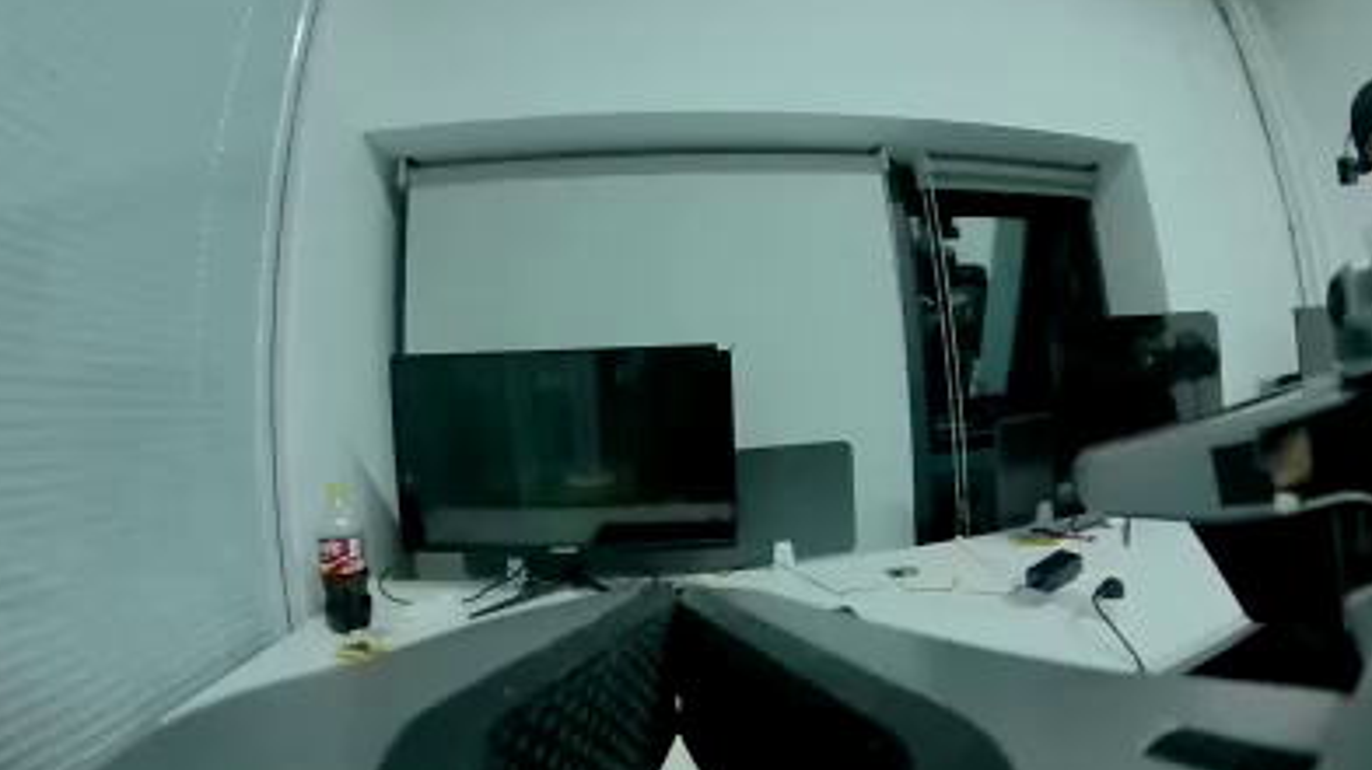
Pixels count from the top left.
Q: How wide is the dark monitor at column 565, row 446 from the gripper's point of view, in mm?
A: The dark monitor at column 565, row 446: about 349 millimeters.
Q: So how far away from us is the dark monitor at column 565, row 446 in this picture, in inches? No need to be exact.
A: I'd estimate 36 inches.
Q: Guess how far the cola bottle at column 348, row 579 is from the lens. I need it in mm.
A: The camera is 742 millimeters from the cola bottle at column 348, row 579.
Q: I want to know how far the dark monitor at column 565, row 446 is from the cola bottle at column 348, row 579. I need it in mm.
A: I'd say 435 millimeters.
